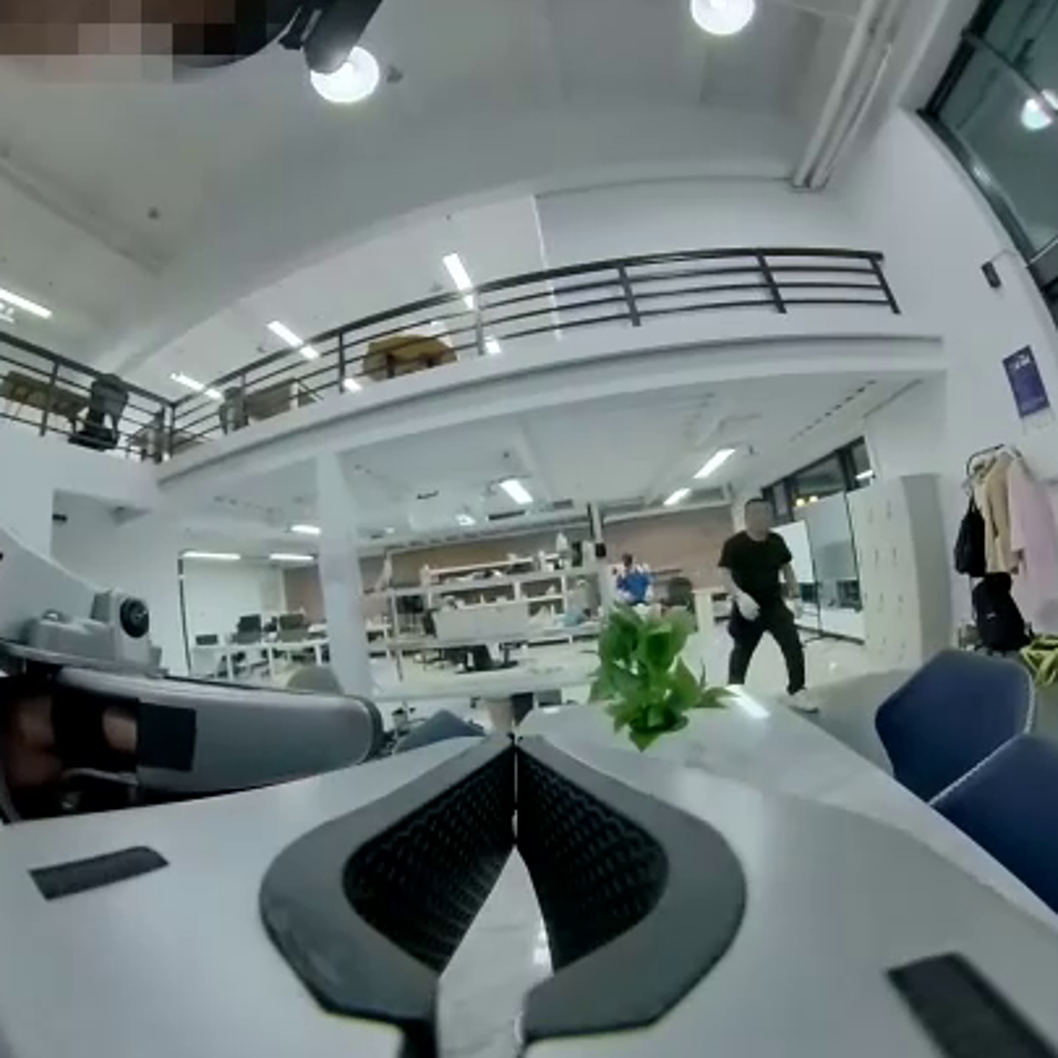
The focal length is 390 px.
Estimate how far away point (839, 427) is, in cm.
389.0
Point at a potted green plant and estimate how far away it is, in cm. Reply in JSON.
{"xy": [649, 667], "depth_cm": 54.9}
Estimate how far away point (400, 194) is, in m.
3.093
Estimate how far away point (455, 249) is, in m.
4.553
